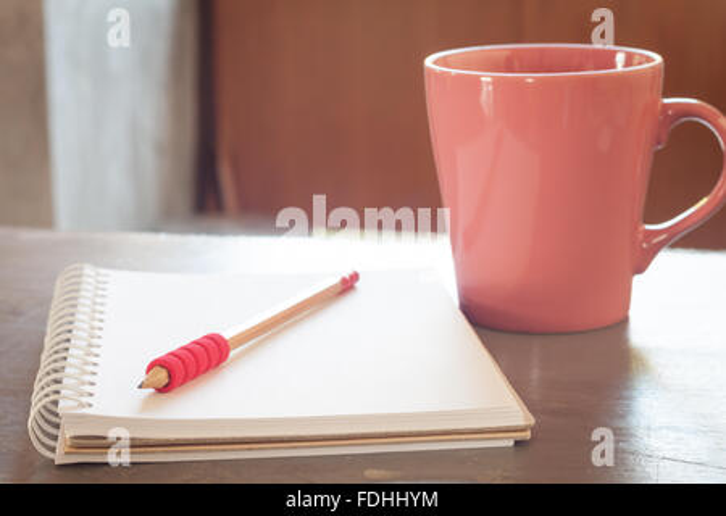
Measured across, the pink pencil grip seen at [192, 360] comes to 1cm.
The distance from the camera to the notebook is 51cm.
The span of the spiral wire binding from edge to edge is 2cm.
